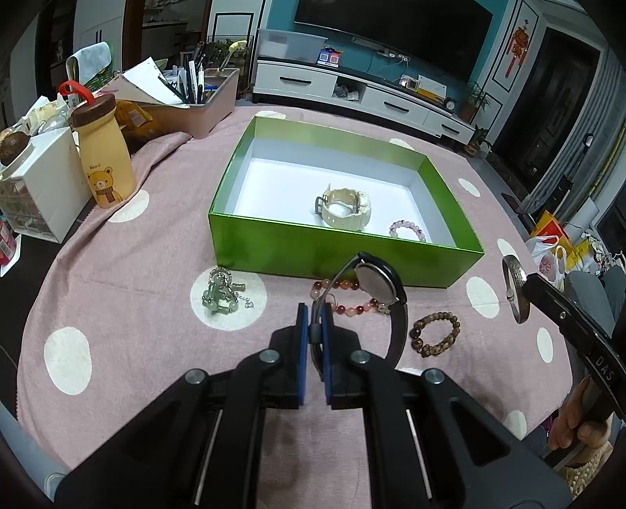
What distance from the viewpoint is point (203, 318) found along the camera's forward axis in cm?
18.9

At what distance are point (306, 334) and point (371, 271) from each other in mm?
51

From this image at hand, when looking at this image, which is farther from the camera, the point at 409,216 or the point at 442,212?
the point at 409,216

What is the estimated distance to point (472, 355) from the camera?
21.6 centimetres

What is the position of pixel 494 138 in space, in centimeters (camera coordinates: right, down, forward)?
(216.4, -131.0, 203.3)

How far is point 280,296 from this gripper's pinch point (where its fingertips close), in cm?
9.6

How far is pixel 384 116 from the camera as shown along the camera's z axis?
1712 mm

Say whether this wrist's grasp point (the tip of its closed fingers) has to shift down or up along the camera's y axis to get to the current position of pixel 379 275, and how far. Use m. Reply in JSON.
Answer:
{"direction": "up", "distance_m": 0.020}

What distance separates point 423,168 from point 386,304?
303mm

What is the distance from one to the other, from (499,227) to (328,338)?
530 millimetres

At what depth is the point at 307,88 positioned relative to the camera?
1515 mm

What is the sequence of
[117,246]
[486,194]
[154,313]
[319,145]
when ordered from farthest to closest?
1. [486,194]
2. [319,145]
3. [117,246]
4. [154,313]

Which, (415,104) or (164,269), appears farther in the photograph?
(415,104)

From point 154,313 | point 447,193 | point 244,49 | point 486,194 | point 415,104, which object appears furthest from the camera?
point 415,104

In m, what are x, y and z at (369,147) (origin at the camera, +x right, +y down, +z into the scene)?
(0.086, -0.153, 0.335)

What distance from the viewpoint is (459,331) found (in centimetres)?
23.0

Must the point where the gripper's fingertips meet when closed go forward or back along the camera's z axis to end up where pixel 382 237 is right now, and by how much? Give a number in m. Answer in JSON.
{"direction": "forward", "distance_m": 0.060}

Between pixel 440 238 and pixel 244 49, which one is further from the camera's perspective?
pixel 244 49

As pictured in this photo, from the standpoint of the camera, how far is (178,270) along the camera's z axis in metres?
0.210

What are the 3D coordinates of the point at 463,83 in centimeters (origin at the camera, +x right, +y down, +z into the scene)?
(146.4, -160.0, 156.9)

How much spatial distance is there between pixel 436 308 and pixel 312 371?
163 millimetres

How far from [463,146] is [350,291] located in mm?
2583

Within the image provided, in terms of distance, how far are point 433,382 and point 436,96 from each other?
249.2cm

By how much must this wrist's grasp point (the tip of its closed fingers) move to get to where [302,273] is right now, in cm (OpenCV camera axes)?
(-1.0, -1.0, 10.0)

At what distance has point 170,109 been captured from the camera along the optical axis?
0.972 ft

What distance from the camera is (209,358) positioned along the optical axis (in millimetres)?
169

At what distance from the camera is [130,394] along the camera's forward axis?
127 millimetres
